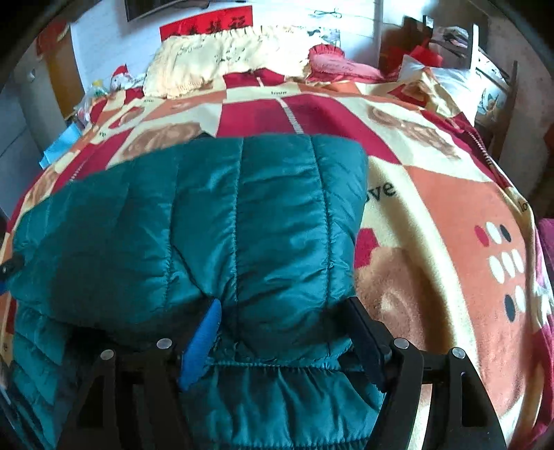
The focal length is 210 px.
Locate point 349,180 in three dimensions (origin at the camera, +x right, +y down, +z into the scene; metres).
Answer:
(0.049, -0.045, 0.138)

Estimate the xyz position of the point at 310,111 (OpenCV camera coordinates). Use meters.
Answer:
(0.059, -0.249, 0.339)

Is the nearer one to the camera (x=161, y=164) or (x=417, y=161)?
(x=161, y=164)

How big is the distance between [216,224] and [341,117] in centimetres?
32.5

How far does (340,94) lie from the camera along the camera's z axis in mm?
434

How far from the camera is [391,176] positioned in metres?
0.21

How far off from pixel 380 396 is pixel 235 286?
104mm

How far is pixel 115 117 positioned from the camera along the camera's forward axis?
510 millimetres

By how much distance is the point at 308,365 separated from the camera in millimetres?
101

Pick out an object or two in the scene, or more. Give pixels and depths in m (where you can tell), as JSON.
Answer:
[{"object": "wall", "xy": [104, 38]}, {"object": "blanket", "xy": [432, 214], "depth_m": 0.194}, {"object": "red banner", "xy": [207, 22]}]

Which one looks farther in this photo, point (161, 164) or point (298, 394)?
point (161, 164)

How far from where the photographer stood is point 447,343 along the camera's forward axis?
113 mm

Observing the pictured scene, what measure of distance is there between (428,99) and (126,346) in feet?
2.58

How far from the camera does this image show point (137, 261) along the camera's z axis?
0.11 meters

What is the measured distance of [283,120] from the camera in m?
0.33

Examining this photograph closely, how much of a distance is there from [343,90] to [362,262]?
2.152 feet

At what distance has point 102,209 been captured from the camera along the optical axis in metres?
0.12
